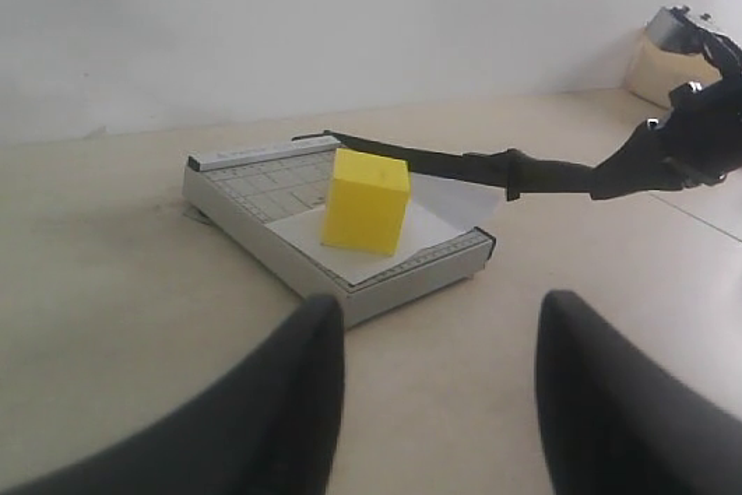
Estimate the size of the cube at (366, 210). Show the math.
True size: about 8.0 cm
Edges: (359, 251), (376, 156)
Size in pixels = sqrt((376 - 359)^2 + (251 - 156)^2) = 97 px
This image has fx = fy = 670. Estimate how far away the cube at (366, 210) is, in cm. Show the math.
Depth = focal length * true size / size in pixels = 670 * 8.0 / 97 = 55.3 cm
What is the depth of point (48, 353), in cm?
42.1
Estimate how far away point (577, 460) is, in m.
0.10
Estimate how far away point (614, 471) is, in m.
0.08
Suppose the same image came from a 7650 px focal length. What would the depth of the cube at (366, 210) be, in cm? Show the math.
Depth = focal length * true size / size in pixels = 7650 * 8.0 / 97 = 630.9 cm
